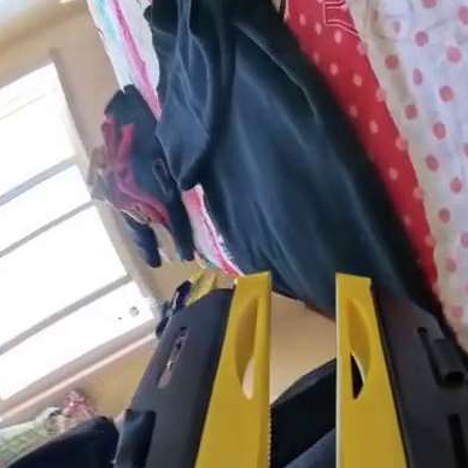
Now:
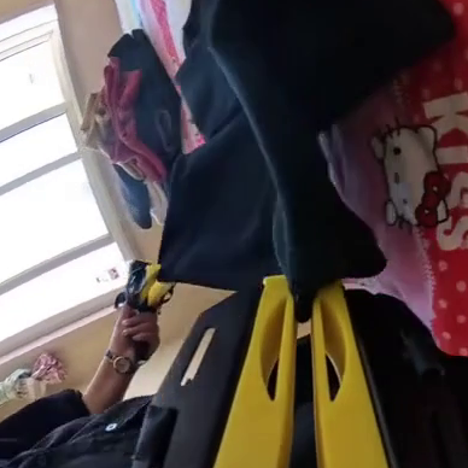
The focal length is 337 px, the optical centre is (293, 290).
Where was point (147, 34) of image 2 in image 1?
[138, 89]
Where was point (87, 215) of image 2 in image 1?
[105, 259]
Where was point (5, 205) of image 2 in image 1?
[27, 254]
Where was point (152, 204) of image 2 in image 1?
[160, 244]
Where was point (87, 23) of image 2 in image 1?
[86, 79]
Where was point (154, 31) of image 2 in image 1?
[142, 87]
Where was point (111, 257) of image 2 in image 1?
[131, 296]
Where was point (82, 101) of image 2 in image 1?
[88, 154]
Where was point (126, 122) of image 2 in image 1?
[125, 173]
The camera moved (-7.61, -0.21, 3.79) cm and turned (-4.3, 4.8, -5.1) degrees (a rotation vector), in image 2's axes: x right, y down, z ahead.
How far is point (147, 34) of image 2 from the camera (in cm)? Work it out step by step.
Same point in image 1: (138, 89)
Lens distortion: too large to triangulate
Depth ≈ 68.2 cm
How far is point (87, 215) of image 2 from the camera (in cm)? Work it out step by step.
Same point in image 1: (105, 259)
Lens distortion: too large to triangulate
Depth ≈ 154.5 cm
